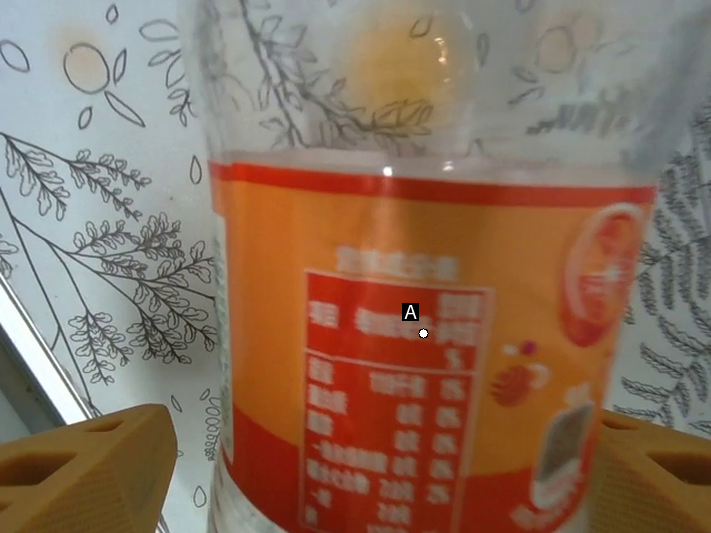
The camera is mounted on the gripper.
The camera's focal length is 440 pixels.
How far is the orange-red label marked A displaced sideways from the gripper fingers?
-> right 0.7 cm
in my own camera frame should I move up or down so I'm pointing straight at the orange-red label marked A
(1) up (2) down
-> 1
